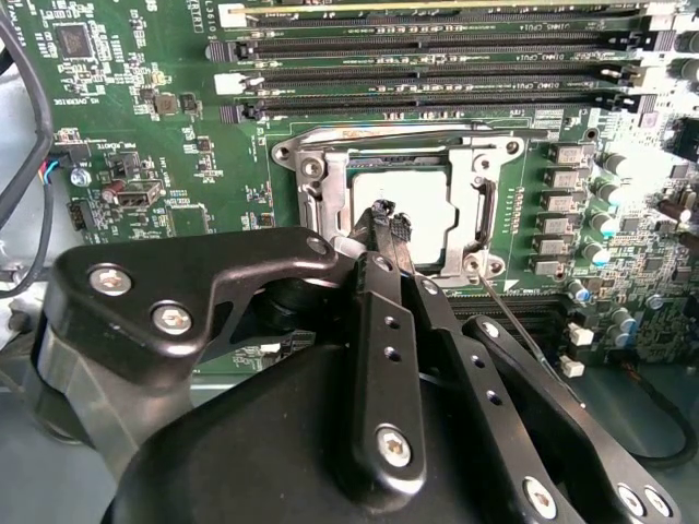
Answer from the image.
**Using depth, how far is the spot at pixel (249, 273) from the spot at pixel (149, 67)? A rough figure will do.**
0.12 m

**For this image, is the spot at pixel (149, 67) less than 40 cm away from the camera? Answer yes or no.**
Yes

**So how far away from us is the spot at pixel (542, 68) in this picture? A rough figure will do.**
Looks like 0.16 m.

